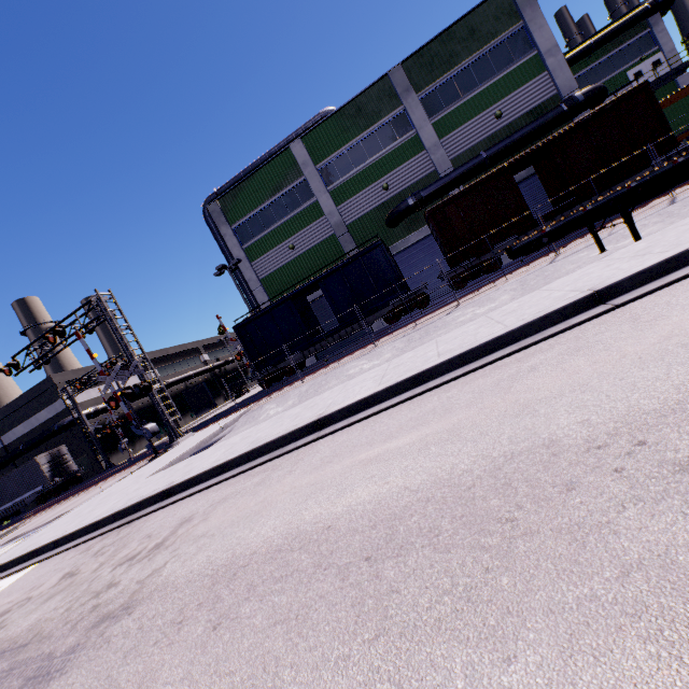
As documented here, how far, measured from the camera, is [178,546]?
4.64 metres

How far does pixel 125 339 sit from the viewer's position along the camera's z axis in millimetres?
18141

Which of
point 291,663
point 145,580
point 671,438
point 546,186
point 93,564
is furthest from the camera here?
point 546,186

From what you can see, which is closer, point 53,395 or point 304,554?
point 304,554

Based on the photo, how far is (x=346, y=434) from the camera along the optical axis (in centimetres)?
564

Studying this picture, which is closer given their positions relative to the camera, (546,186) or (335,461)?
(335,461)

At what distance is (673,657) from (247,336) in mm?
22816

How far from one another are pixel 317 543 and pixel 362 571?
74cm

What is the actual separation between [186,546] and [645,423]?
199 inches

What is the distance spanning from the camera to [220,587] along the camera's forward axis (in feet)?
10.2

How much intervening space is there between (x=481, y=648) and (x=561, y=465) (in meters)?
1.32

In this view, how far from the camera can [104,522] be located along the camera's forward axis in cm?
823

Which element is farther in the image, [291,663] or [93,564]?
[93,564]

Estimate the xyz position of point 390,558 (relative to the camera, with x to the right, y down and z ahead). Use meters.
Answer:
(0.31, 1.46, 2.35)

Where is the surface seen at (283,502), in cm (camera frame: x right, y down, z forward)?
(-75, 194, 424)

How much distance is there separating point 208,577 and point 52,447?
44.1 meters

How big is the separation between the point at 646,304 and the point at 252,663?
18.2ft

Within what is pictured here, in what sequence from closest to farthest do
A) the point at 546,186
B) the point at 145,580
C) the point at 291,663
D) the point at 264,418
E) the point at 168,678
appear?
the point at 291,663, the point at 168,678, the point at 145,580, the point at 264,418, the point at 546,186

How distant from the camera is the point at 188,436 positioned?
61.6ft

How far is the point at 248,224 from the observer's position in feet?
88.3

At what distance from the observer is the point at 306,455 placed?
5.62 meters

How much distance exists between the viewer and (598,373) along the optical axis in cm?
333

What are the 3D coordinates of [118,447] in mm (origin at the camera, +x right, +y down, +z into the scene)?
(-22075, 10063, 33719)
